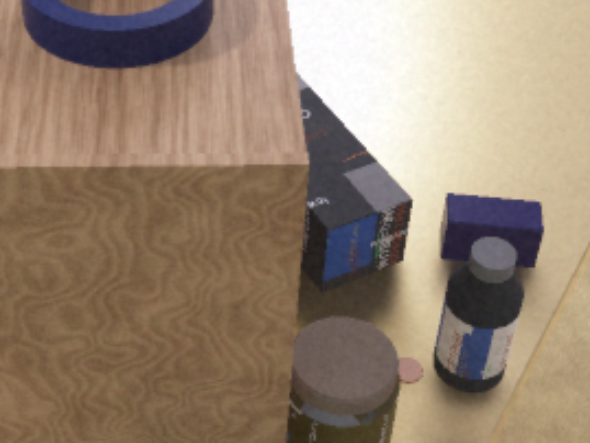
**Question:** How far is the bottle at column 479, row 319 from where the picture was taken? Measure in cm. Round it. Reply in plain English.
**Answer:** Somewhere near 84 centimetres.

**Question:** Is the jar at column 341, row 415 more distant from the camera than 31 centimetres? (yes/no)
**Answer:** Yes

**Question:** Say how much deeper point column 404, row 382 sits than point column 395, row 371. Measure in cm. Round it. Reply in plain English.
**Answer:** Point column 404, row 382 is 14 centimetres farther back.

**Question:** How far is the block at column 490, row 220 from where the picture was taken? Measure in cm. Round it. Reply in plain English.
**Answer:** I'd say 95 centimetres.

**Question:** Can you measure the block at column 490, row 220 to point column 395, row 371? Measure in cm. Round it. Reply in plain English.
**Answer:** They're about 24 centimetres apart.

